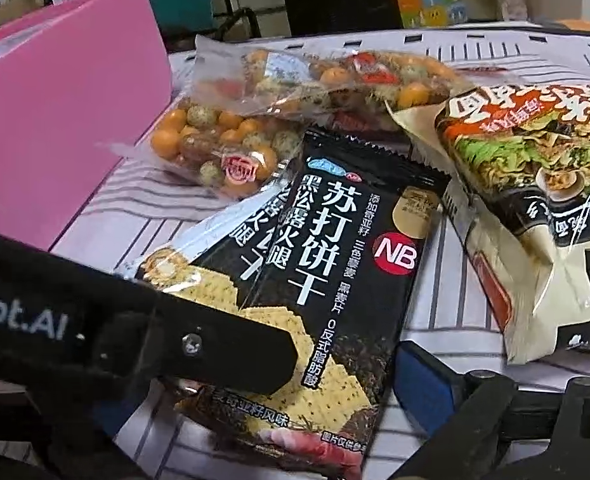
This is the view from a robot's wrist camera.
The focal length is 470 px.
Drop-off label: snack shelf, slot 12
Input: Estimate how far from the lens the point at (396, 162) is.
Output: 169mm
Input: between the pink box at (21, 136) and the point at (448, 126) which is further from camera
Output: The pink box at (21, 136)
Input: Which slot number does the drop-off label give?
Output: Slot 12
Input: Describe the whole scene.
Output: Several packaged snacks lie on a cloth-covered surface, including black packaging with pictures of crackers and clear bags of round snacks. A pink box-like object is at the left and a larger snack bag is at the right. Black gripper parts reach in from the bottom of the view.
Input: Need the closer of the point at (324, 395) and the point at (493, 424) to the camera.
Output: The point at (493, 424)
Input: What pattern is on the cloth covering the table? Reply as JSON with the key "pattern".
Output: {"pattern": "striped"}
Input: Determine the distance from the pink box at (21, 136) to the point at (493, 424).
Output: 252mm
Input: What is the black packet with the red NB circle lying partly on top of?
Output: It is lying partly on top of another packet with crackers pictured on it.
